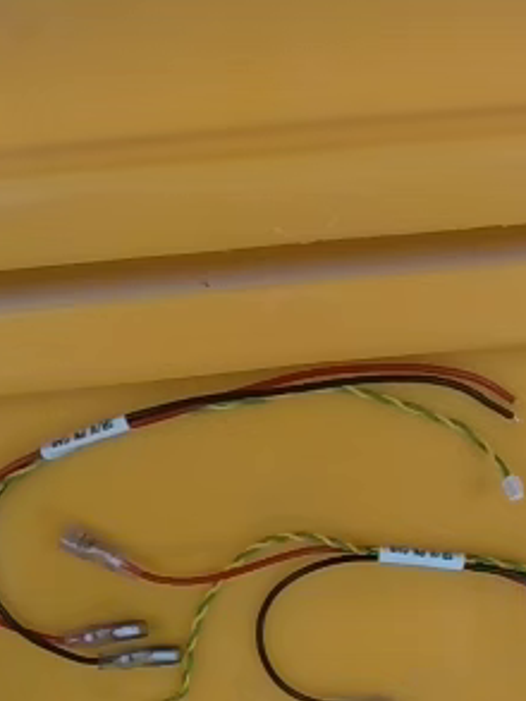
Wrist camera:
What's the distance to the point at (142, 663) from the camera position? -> ~250 mm
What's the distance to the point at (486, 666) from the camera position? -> ~253 mm
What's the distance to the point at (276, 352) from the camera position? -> ~171 mm
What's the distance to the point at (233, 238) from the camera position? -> ~166 mm
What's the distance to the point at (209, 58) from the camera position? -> ~221 mm
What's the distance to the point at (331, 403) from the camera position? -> ~239 mm
